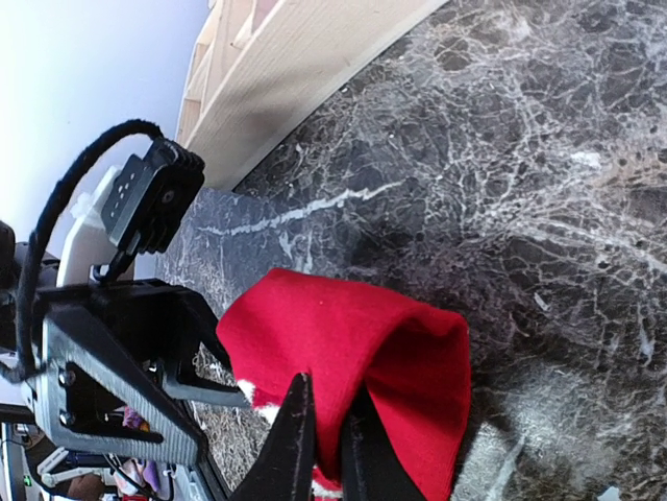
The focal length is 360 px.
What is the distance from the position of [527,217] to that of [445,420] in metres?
0.063

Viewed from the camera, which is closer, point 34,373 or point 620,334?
point 620,334

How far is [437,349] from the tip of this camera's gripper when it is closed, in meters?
0.034

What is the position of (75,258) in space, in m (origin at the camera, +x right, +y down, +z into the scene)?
(-0.120, 0.003, 0.144)

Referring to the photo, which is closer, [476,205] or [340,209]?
[476,205]

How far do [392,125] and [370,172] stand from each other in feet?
0.072

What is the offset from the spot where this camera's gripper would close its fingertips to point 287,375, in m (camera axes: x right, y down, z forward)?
(-0.011, 0.005, 0.017)

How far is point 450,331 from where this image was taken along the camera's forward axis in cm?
9.2

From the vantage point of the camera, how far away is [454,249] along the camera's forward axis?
0.109 meters

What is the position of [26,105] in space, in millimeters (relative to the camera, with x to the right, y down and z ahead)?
(-519, -254, 439)

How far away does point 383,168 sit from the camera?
141 millimetres

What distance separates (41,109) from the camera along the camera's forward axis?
0.456m

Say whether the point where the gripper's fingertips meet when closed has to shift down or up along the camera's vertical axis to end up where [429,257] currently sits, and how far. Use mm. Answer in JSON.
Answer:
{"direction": "up", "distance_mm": 28}

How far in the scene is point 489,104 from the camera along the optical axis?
102 millimetres

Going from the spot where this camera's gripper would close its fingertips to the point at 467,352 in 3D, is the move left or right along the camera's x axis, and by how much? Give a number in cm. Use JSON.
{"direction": "right", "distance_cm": 4.0}

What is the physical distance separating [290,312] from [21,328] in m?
0.109

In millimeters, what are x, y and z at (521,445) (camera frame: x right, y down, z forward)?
(55, 54, 79)

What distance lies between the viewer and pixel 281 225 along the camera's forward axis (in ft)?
0.676

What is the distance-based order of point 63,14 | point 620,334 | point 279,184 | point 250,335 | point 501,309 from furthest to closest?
1. point 63,14
2. point 279,184
3. point 250,335
4. point 501,309
5. point 620,334

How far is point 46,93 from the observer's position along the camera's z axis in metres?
0.454

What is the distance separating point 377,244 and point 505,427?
0.082 meters

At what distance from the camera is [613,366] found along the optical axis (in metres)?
0.063

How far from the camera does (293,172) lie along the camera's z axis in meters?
0.202

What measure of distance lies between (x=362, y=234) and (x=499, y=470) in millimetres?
103

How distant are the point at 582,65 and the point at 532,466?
113 mm

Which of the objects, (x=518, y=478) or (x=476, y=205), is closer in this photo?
(x=518, y=478)

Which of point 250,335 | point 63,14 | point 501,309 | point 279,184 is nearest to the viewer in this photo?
point 501,309
